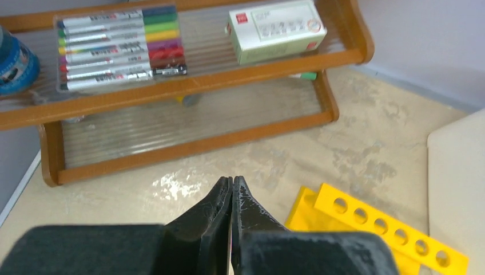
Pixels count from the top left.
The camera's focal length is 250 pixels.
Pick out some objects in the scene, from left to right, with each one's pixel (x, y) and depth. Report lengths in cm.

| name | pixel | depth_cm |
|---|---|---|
| blue jar | [20, 67] | 26.2 |
| marker pen set | [116, 47] | 29.0 |
| yellow gray object | [190, 100] | 43.3 |
| wooden shelf rack | [212, 63] | 31.2 |
| white green box | [262, 32] | 29.2 |
| green white tube | [307, 75] | 47.0 |
| yellow plastic rack | [331, 209] | 34.4 |

